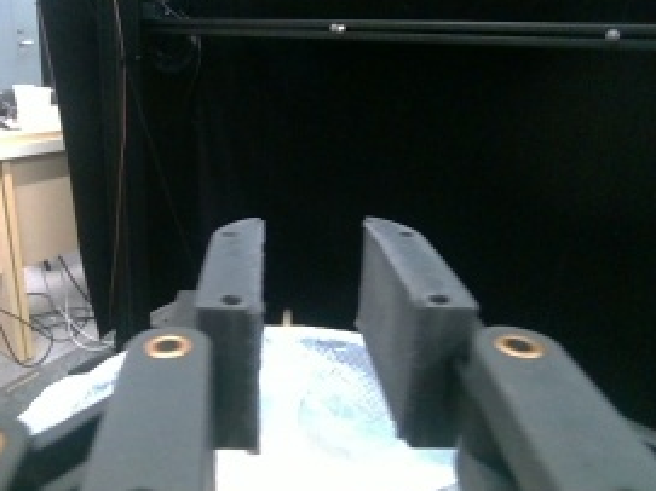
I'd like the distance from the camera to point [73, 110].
127.5 cm

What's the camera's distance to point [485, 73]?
102.6 cm

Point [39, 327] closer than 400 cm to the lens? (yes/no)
Yes

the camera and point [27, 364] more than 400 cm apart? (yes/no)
No

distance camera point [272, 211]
138.9 cm

